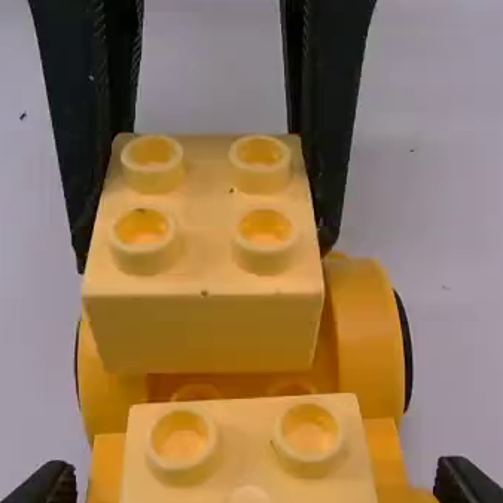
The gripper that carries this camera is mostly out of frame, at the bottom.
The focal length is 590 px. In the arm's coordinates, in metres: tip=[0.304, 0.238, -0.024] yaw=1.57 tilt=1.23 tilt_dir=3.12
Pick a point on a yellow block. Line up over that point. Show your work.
Yellow block: at (203, 282)
Where the gripper would land: (266, 494)
Gap right in the image: about -0.010 m
Gap up in the image: about 0.014 m
Image right, in the arm's axes = (cos(yaw), sin(yaw)) = (cos(1.57), sin(1.57)) = (0.001, 1.000)
Image up, in the arm's axes = (-sin(yaw), cos(yaw)) = (-1.000, 0.001)
Move = gap right * image right + gap up * image up = -0.010 * (0.001, 1.000) + 0.014 * (-1.000, 0.001) = (-0.014, -0.010) m
New position = tip + move = (0.304, 0.238) + (-0.014, -0.010) = (0.290, 0.228) m
Length of the move = sqrt((-0.014)^2 + (-0.010)^2) = 0.017 m
Already lined up (within 0.02 m)? 0.017 < 0.02, so yes
